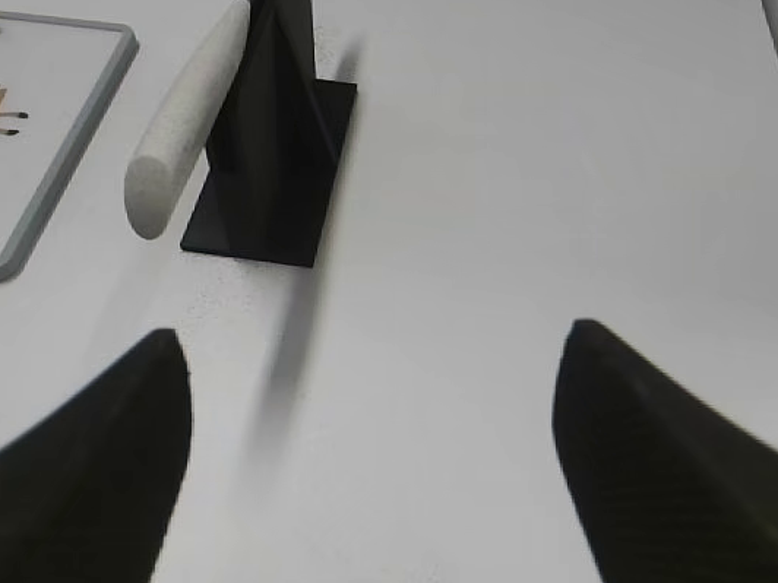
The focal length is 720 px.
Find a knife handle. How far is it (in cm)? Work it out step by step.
Location: (171, 143)
Edge pixels: (163, 102), (211, 126)
Size in the image = √((211 − 163)² + (126 − 102)²) = 54 px
Actual size ≈ 2.0 cm
Distance = focal length × actual size ÷ size in the image = 720 × 2.0 ÷ 54 = 26.7 cm
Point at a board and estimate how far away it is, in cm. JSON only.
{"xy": [12, 100], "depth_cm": 47.8}
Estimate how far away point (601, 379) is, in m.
0.10
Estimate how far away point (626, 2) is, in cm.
57.4
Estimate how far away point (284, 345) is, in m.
0.38
